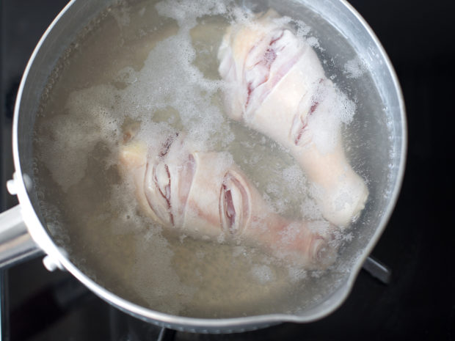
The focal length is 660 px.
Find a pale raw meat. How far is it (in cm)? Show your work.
Position in the image: (215, 201)
Edge pixels: (121, 151), (332, 261)
Apparent size = sqrt((332 - 121)^2 + (261 - 151)^2) = 238 px
Physical size: about 11.8 cm
Depth = focal length * physical size / apparent size = 660 * 11.8 / 238 = 32.7 cm
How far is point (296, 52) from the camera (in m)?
0.34
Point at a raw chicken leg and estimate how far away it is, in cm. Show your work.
Position in the image: (291, 108)
Edge pixels: (240, 24), (357, 215)
Apparent size = sqrt((357 - 240)^2 + (215 - 24)^2) = 224 px
Physical size: about 11.5 cm
Depth = focal length * physical size / apparent size = 660 * 11.5 / 224 = 33.9 cm
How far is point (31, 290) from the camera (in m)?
0.37
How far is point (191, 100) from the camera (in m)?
0.35
